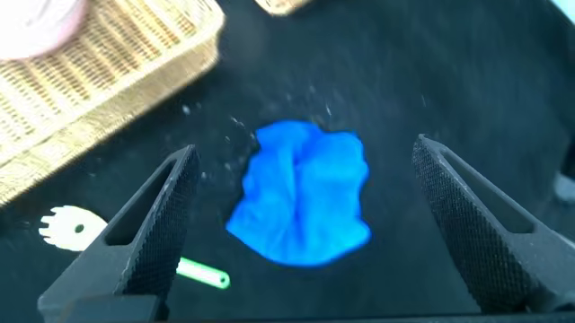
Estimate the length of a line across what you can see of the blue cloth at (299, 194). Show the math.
True span ~ 12.9 cm
Endpoints: (243, 180), (360, 209)
Span in the image = sqrt((360 - 243)**2 + (209 - 180)**2) = 121 px
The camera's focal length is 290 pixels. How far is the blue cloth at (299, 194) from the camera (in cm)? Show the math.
Distance from the camera = focal length * true span / span in the image = 290 * 12.9 / 121 = 30.9 cm
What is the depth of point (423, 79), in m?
0.438
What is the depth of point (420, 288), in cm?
34.8
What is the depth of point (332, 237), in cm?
29.1
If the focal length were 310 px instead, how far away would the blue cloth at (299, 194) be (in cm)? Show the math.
Distance from the camera = focal length * true span / span in the image = 310 * 12.9 / 121 = 33.0 cm
